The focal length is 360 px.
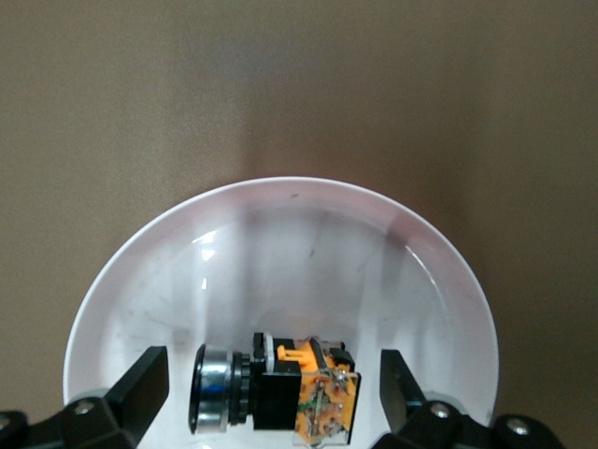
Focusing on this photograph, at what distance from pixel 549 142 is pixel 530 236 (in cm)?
4.4

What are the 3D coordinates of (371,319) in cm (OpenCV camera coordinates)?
(3.3, 4.4, 17.0)

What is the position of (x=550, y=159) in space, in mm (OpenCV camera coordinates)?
(117, -31, 168)

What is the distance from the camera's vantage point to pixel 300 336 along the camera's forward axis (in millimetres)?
169

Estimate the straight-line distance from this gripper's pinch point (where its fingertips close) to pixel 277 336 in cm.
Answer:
1.0

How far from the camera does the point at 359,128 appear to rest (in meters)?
0.159

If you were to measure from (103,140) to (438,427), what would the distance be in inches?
6.35

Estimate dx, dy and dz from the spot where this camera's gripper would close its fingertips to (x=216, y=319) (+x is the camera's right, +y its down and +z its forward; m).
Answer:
(-0.028, -0.017, 0.001)

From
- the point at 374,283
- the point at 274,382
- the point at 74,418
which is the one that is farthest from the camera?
the point at 374,283

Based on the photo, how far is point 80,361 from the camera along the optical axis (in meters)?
0.150

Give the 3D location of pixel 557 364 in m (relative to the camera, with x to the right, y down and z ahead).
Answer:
(0.133, 0.072, 0.186)

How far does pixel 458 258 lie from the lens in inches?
6.17

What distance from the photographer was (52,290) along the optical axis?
0.161 m

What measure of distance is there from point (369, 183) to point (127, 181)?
0.106 metres

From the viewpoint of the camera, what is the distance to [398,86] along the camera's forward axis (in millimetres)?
157

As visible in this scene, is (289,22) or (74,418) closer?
(74,418)

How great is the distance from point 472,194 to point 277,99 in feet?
0.323

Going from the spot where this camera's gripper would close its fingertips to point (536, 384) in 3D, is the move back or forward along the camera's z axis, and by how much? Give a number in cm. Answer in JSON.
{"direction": "forward", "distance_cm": 2.3}

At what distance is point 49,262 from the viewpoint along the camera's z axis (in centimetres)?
15.9

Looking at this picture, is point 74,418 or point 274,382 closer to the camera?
point 74,418

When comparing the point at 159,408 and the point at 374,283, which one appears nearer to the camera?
the point at 159,408

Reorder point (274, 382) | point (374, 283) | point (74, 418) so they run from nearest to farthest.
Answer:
point (74, 418), point (274, 382), point (374, 283)

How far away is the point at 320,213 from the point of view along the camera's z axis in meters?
0.158

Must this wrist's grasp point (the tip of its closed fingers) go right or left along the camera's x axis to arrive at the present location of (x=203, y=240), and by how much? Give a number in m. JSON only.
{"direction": "left", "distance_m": 0.031}

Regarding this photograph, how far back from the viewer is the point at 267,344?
14.9cm

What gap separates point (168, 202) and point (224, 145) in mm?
35

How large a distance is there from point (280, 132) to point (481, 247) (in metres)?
0.109
